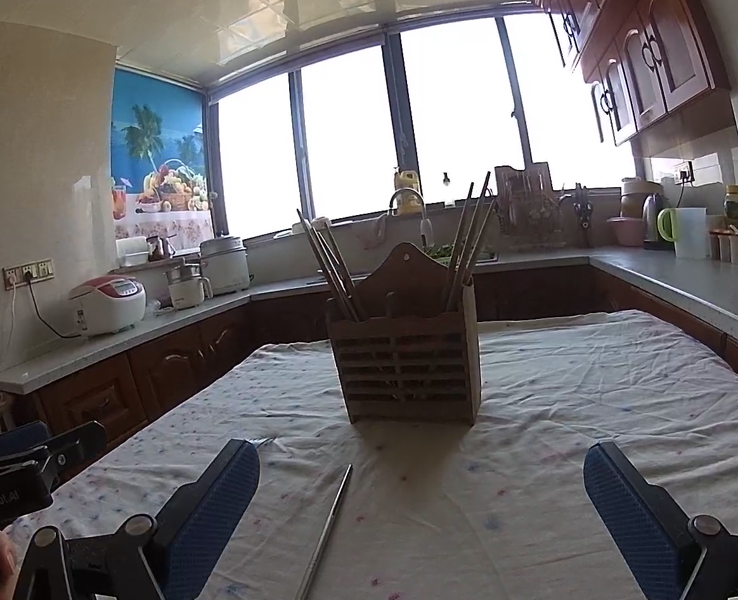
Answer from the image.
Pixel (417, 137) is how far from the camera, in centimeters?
209.2 cm
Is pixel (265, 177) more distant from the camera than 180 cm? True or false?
true
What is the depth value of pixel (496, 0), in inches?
67.4 in
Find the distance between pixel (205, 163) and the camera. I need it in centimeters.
242.9 cm
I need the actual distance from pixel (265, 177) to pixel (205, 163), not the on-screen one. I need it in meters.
0.479 m
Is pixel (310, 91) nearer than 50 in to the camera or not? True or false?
false
